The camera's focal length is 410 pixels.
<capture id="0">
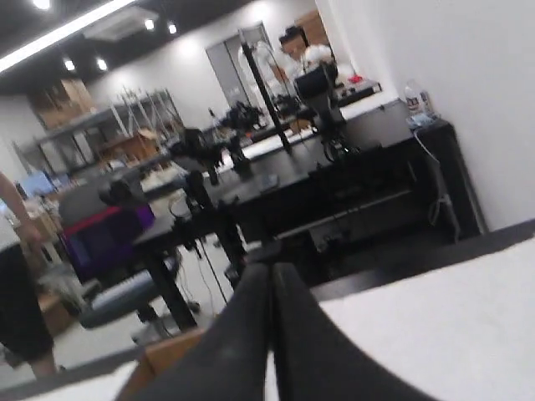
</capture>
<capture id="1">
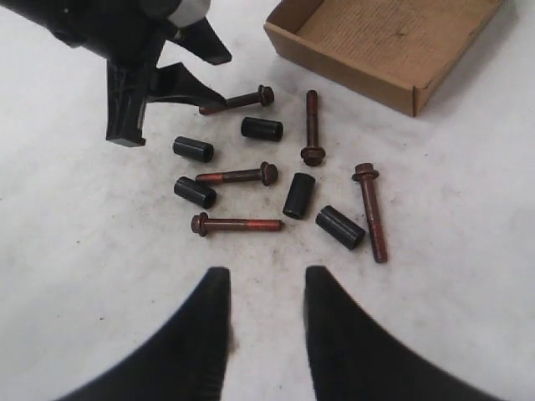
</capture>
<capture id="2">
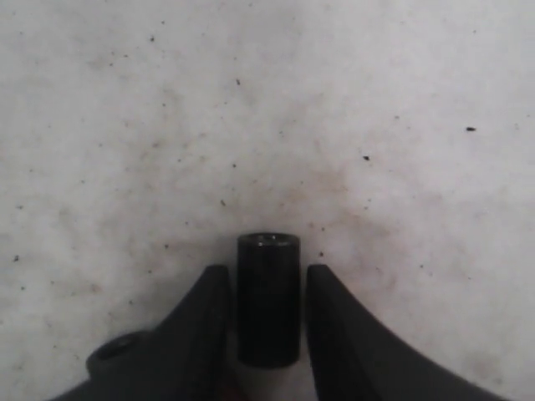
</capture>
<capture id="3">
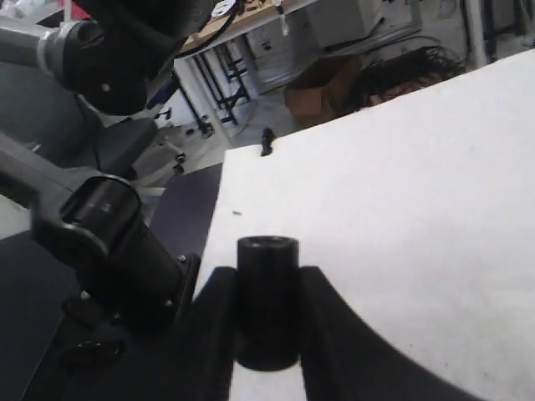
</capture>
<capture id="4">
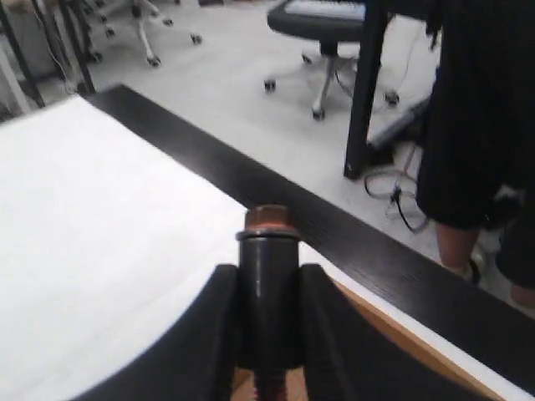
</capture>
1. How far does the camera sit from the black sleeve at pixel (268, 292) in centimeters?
About 11cm.
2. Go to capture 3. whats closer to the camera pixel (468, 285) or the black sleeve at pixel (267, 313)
Should be the black sleeve at pixel (267, 313).
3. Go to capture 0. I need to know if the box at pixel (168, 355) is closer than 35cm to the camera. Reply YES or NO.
NO
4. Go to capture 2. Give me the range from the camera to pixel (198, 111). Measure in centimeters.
Depth: 12cm.
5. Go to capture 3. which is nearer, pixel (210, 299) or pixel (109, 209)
Going with pixel (210, 299).
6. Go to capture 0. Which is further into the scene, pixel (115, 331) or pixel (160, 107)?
I think pixel (160, 107).
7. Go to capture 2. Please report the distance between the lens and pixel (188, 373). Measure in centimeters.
7cm from the camera.
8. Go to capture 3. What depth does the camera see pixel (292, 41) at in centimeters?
It's 280cm away.
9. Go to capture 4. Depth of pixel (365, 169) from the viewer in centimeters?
Somewhere near 164cm.
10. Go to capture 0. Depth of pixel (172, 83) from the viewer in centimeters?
Somewhere near 421cm.
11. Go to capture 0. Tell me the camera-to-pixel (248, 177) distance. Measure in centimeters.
The camera is 134cm from pixel (248, 177).
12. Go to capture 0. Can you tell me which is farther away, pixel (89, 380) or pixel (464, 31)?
Pixel (464, 31), I'd say.
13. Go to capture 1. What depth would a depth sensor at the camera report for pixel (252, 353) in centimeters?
Around 29cm.
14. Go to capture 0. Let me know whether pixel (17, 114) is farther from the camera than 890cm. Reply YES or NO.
NO
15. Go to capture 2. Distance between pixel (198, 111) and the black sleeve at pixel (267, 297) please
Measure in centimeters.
Looks like 5cm.
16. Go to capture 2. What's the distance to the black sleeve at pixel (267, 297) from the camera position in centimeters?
Roughly 10cm from the viewpoint.
